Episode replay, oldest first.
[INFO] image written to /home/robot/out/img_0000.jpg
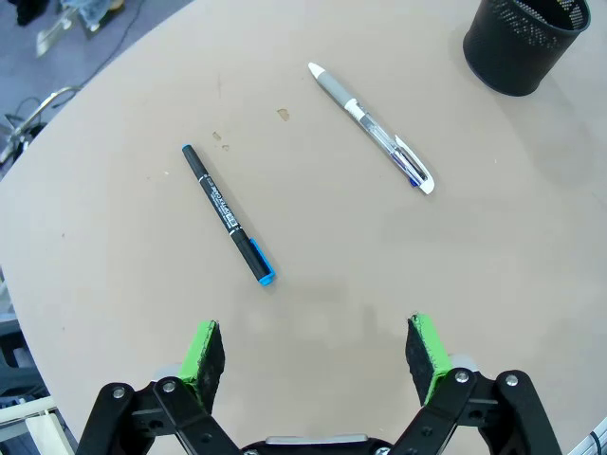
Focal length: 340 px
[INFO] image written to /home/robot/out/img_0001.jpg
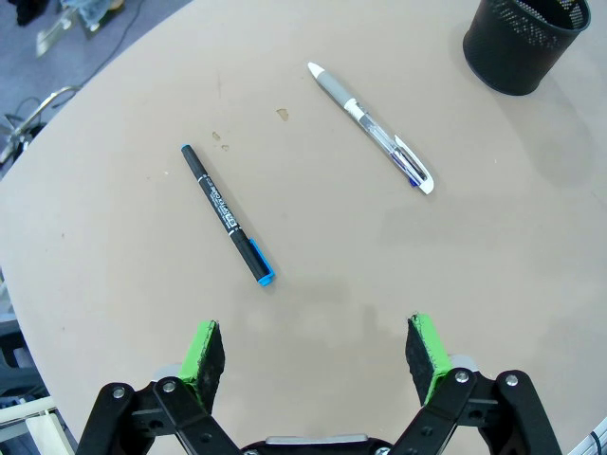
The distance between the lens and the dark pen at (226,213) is 10.1 inches.
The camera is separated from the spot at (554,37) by 6.1 inches.
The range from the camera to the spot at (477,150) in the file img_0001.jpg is 9.5 inches.
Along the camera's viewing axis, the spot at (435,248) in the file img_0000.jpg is 9.4 inches out.
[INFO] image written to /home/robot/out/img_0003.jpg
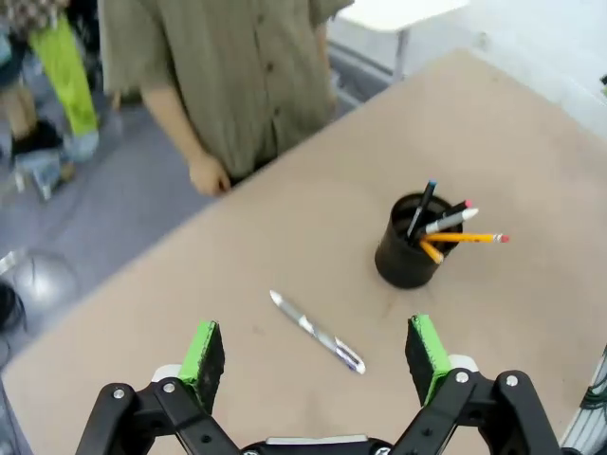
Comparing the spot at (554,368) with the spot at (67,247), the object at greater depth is the spot at (67,247).
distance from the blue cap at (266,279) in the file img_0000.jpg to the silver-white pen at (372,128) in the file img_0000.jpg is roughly 5.4 inches
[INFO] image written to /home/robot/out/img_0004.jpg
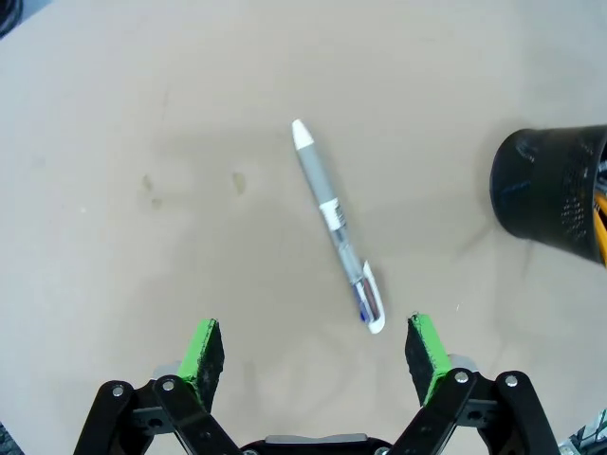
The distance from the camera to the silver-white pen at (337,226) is 8.0 inches.
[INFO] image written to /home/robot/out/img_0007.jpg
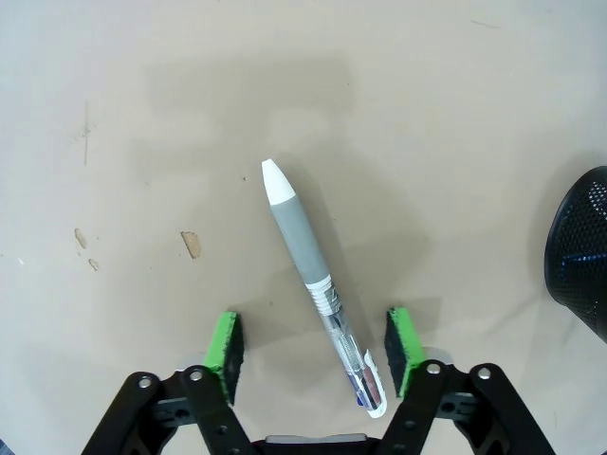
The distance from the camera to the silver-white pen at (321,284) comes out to 5.4 inches.
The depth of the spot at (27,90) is 4.6 inches.
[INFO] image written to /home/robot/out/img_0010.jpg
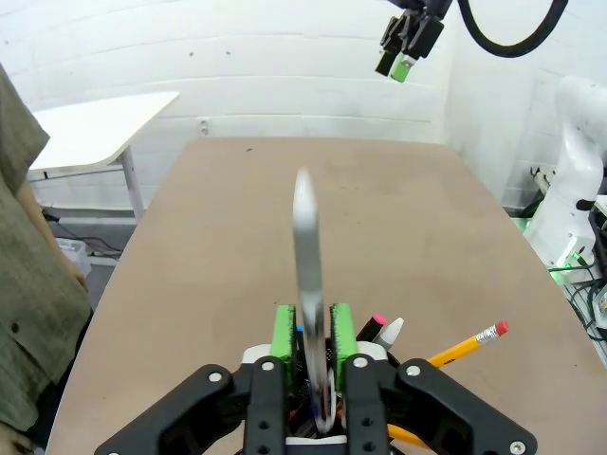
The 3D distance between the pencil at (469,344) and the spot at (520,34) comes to 71.0 inches.
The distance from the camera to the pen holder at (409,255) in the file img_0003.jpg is 13.9 inches.
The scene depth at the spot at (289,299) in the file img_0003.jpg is 16.2 inches.
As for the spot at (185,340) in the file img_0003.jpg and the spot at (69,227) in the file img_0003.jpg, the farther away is the spot at (69,227) in the file img_0003.jpg.
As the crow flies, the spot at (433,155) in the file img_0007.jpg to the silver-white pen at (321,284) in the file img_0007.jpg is 2.7 inches.
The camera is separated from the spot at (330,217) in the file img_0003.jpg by 18.5 inches.
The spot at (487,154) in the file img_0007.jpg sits 5.0 inches from the camera.
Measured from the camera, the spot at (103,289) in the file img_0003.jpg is 16.4 inches away.
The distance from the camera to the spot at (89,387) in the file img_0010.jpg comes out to 10.1 inches.
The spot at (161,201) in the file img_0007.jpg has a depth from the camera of 5.3 inches.
